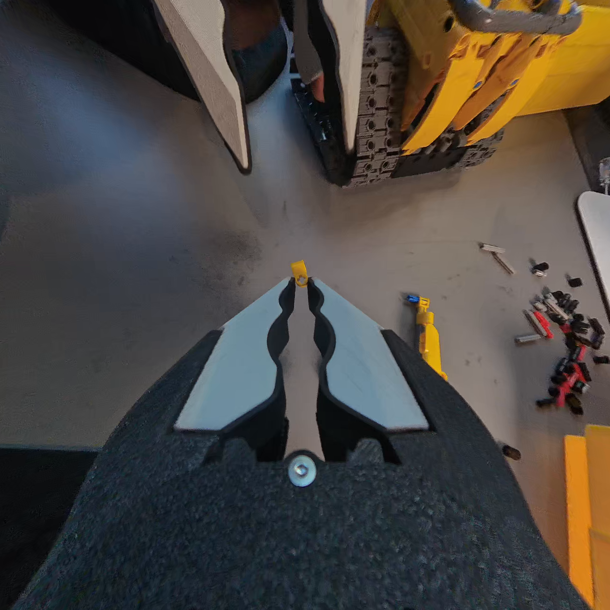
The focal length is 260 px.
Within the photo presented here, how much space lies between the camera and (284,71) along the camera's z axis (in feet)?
0.784

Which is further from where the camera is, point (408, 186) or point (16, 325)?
point (408, 186)

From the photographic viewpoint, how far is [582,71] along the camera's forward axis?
0.260 metres

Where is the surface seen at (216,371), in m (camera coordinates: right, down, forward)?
(-0.027, 0.020, 0.078)

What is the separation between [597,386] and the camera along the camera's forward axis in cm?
22.6

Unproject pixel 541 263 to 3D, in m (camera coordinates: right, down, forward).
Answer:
(0.224, -0.039, 0.242)

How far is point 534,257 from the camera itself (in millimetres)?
251

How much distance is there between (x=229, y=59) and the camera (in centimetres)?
9.8

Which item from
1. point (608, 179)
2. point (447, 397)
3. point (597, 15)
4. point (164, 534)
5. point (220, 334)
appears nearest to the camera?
point (164, 534)

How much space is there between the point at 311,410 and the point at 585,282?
306 mm

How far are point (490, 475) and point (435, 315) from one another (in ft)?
0.554

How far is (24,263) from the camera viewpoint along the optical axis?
0.151 metres

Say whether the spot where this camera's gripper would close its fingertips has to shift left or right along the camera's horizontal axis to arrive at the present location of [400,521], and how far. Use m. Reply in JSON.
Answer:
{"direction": "right", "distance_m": 0.017}

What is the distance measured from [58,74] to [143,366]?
0.223 m

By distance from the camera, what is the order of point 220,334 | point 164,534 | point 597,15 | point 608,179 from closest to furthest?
1. point 164,534
2. point 220,334
3. point 597,15
4. point 608,179

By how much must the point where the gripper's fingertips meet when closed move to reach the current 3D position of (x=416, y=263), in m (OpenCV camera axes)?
(0.095, -0.020, 0.064)

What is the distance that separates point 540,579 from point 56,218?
9.81 inches

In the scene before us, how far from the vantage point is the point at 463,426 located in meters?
0.064

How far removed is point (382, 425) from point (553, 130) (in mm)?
456

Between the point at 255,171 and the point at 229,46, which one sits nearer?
the point at 229,46

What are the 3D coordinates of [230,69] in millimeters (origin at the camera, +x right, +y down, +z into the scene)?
(-28, -89, 97)

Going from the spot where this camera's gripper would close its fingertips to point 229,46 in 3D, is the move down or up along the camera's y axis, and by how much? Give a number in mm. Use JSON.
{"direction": "up", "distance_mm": 85}

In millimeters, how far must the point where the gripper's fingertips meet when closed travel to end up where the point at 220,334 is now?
71

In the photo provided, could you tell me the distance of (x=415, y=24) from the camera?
147 millimetres

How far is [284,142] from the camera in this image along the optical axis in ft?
0.716

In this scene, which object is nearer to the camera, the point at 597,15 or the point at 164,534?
the point at 164,534

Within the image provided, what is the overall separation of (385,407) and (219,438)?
0.043 meters
